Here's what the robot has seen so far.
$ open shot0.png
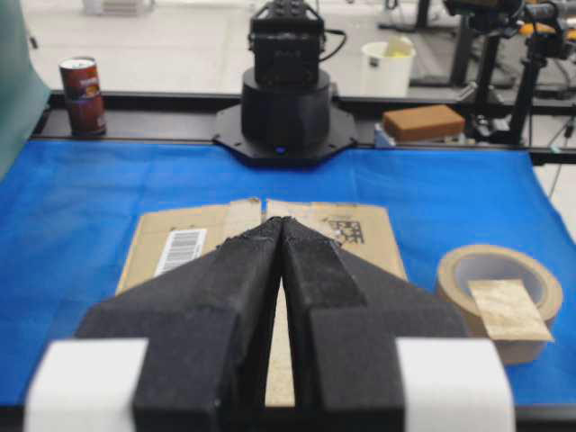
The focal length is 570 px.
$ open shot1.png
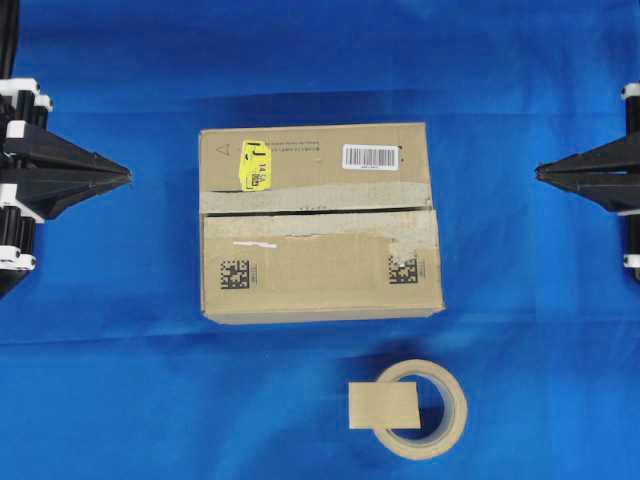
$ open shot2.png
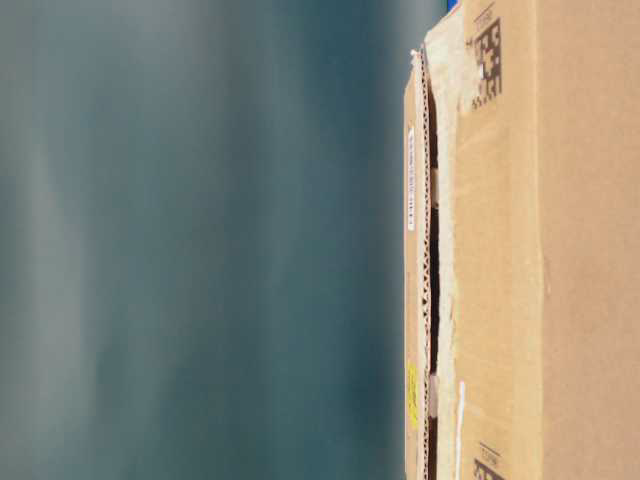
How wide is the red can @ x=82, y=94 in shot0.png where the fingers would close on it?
52 millimeters
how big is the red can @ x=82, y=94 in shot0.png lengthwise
117 millimeters
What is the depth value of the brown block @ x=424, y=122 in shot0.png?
832 millimeters
